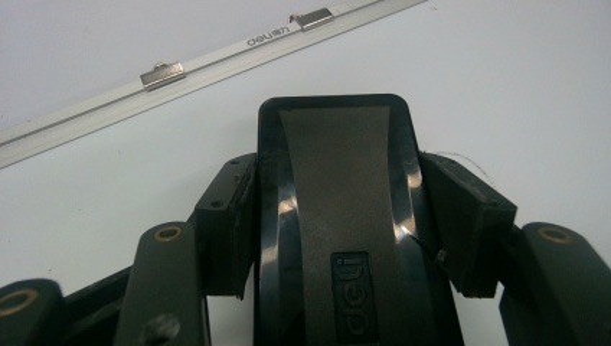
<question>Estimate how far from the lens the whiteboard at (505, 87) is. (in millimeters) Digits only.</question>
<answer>143</answer>
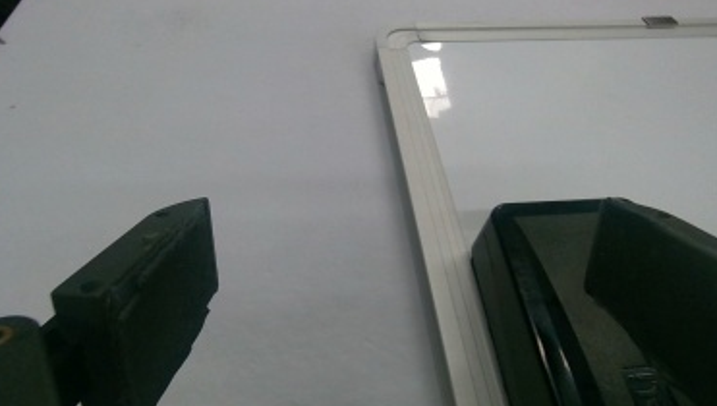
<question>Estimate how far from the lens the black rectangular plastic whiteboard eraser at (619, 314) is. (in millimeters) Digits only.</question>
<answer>87</answer>
